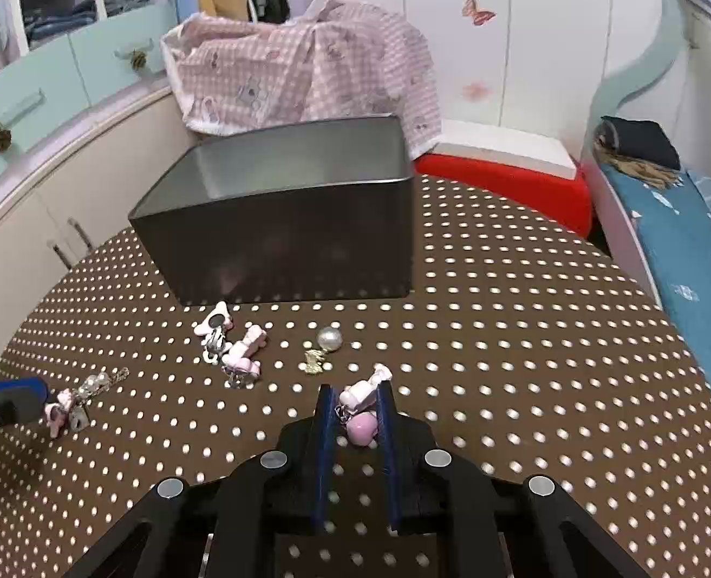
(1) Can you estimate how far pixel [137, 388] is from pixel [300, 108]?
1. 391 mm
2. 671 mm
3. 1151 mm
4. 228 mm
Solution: 2.
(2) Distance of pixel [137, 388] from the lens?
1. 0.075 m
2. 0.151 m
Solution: 2.
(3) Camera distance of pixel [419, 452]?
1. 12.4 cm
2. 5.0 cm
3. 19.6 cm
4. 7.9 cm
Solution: 4.
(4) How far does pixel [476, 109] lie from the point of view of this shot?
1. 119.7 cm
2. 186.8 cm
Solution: 1.
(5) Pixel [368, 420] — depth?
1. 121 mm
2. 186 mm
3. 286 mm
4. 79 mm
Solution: 1.
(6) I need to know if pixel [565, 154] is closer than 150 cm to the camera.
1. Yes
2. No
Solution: 1.
